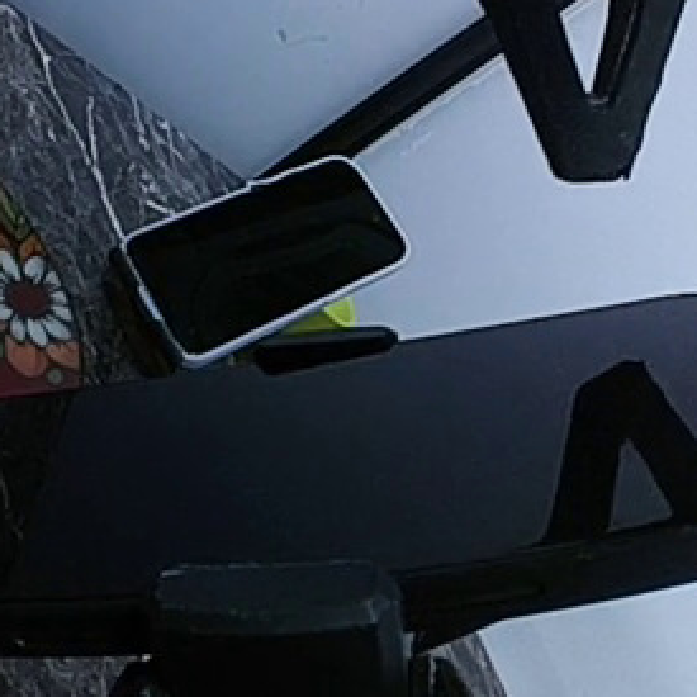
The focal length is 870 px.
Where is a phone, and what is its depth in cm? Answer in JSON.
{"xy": [249, 262], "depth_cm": 44.2}
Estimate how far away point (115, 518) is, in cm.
10.8
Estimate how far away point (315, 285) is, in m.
0.448
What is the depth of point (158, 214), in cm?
57.1
